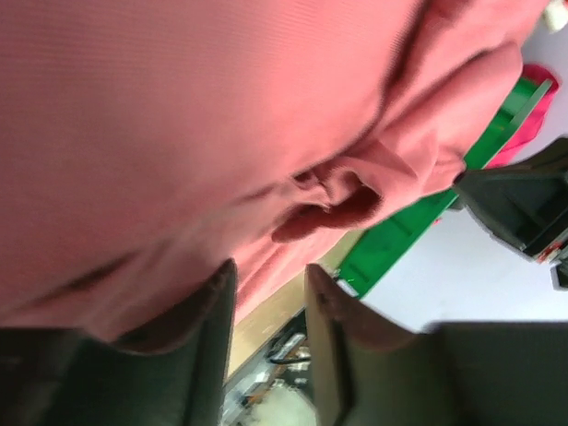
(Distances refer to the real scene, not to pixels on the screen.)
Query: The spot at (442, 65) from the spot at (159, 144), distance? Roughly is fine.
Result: 0.11 m
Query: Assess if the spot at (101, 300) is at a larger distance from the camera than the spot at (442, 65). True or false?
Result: False
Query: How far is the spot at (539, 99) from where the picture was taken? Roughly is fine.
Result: 0.46 m
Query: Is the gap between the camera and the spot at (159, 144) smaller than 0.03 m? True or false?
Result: False
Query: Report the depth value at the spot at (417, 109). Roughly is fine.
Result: 0.15 m
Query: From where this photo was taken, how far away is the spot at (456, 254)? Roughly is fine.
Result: 0.76 m
